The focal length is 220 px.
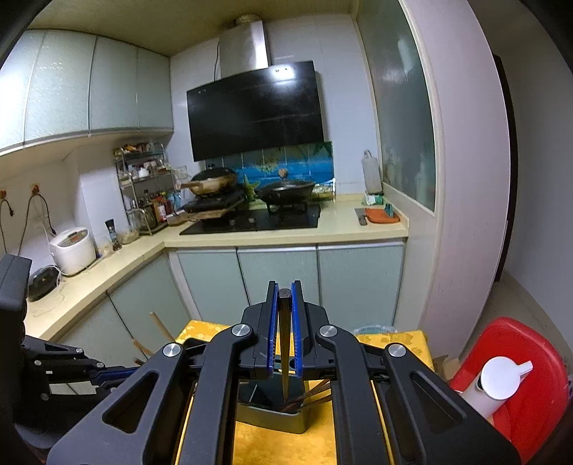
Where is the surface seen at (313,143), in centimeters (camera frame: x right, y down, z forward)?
(18.2, -56.3, 128.0)

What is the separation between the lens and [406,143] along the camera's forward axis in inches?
29.40

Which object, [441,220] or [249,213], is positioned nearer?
[441,220]

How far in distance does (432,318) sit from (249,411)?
0.706 metres

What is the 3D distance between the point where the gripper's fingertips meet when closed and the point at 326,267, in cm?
83.3

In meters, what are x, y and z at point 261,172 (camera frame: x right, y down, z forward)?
(-0.152, -0.406, 1.407)

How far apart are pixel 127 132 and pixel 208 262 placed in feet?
3.087

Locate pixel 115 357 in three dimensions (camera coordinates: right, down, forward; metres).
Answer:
(-0.736, 0.537, 0.631)

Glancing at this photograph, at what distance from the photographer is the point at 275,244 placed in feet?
3.104

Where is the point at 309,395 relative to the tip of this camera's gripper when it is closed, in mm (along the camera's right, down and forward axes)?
(31, 169, 97)

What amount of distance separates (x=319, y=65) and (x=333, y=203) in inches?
36.02

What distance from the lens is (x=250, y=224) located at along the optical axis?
1.115 m

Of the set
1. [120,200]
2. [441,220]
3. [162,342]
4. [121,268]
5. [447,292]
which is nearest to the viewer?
[441,220]

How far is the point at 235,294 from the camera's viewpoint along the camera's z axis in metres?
1.093

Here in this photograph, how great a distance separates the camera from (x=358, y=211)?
3.624 feet

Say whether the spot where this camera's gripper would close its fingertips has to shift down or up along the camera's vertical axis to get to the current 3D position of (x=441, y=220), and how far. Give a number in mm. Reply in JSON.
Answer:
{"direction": "up", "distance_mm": 77}

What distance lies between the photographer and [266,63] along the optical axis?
104.9 cm

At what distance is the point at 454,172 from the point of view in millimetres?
461

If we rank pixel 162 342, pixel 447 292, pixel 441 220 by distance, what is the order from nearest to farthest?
pixel 441 220 < pixel 447 292 < pixel 162 342

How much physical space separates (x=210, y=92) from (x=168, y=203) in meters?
0.805

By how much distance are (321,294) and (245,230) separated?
46.9 centimetres

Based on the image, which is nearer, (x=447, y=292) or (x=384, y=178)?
(x=447, y=292)

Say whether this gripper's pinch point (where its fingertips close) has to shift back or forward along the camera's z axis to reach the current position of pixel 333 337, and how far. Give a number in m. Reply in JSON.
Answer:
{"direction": "back", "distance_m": 0.056}

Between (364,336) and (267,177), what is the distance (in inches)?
45.88

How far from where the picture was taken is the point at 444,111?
0.407m

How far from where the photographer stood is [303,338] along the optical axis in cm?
7.5

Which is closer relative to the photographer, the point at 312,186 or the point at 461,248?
the point at 461,248
